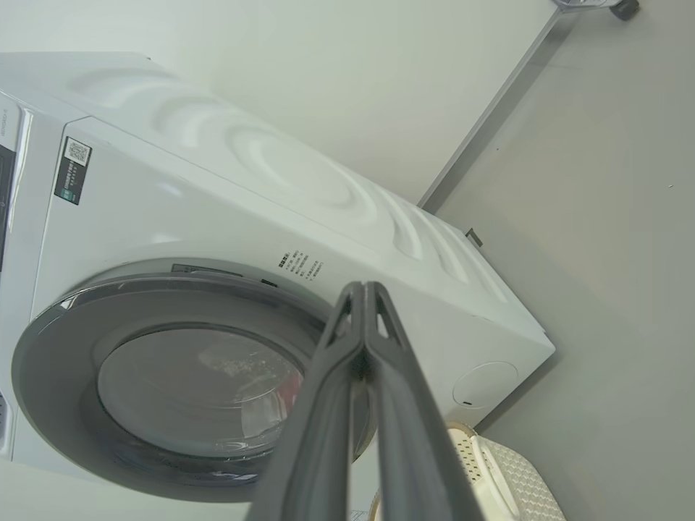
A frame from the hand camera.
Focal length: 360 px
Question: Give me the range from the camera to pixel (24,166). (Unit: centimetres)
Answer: about 31.6 centimetres

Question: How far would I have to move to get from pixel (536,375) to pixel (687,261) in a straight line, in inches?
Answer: about 9.9 inches

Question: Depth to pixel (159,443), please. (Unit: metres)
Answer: about 0.534 metres

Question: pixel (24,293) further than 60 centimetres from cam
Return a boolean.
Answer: false

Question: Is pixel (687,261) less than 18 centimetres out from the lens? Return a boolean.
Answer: false

